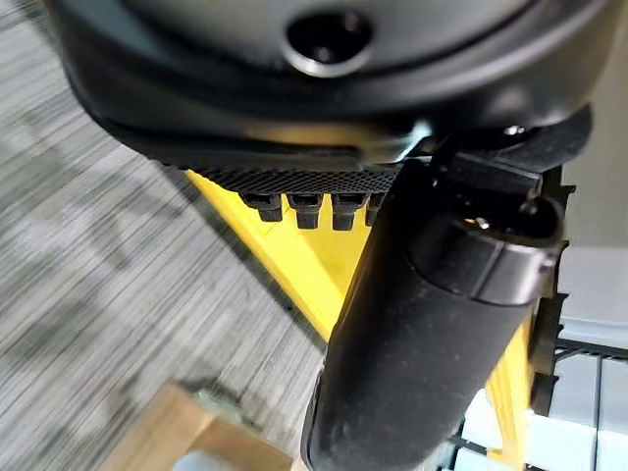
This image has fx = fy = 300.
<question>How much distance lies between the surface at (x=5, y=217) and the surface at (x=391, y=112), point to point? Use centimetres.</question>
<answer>69.7 cm</answer>
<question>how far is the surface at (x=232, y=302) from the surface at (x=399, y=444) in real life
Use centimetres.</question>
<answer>72.7 cm</answer>
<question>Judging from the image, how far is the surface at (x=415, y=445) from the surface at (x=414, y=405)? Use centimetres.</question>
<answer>1.7 cm</answer>
